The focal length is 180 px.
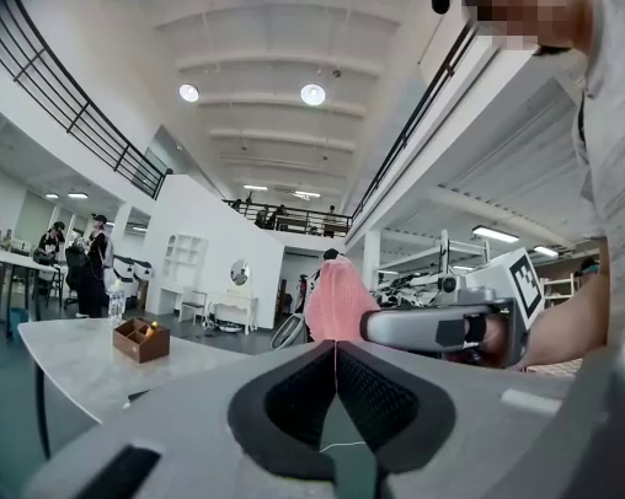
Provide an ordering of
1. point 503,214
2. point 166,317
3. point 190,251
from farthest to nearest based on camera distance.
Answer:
point 190,251 → point 166,317 → point 503,214

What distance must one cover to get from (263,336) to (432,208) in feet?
13.468

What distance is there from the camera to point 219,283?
413.7 cm

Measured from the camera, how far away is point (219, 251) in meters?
4.315

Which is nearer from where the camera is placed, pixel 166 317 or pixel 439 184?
pixel 439 184

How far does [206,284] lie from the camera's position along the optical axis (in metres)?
4.063

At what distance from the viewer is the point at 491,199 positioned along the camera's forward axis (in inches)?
80.87

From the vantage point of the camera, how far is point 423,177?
5.677ft

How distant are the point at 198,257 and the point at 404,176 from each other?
4.543 meters

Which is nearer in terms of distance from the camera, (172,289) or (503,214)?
(503,214)

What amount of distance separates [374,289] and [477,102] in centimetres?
291.4

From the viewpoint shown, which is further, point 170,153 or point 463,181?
point 170,153

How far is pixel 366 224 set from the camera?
389.1 cm

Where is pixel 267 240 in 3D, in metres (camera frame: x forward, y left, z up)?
(4.676, 1.137, 0.233)

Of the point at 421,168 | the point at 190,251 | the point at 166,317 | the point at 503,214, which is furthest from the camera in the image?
the point at 190,251

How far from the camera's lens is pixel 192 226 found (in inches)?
170.04

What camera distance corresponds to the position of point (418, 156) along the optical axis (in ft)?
5.714

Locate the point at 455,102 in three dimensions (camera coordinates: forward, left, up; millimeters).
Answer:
(1019, -1143, 1232)

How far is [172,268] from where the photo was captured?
157.18 inches

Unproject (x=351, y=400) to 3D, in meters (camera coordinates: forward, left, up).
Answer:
(0.087, -0.020, -0.085)

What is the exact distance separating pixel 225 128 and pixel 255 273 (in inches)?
190.34

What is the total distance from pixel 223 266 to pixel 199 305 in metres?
1.037

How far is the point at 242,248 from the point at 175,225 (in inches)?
75.40
